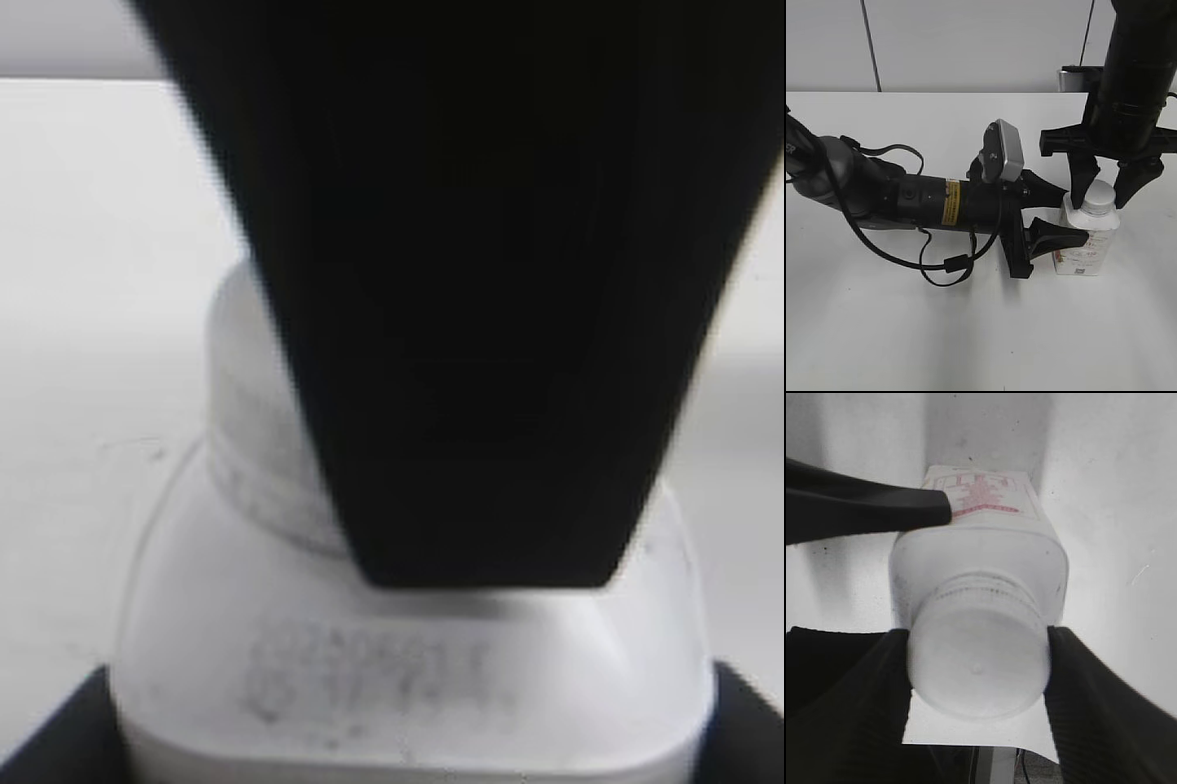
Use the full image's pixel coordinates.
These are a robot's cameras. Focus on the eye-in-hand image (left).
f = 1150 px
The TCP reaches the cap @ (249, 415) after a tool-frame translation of 0.6 inches to the left, 1.6 inches up and 0.4 inches back.
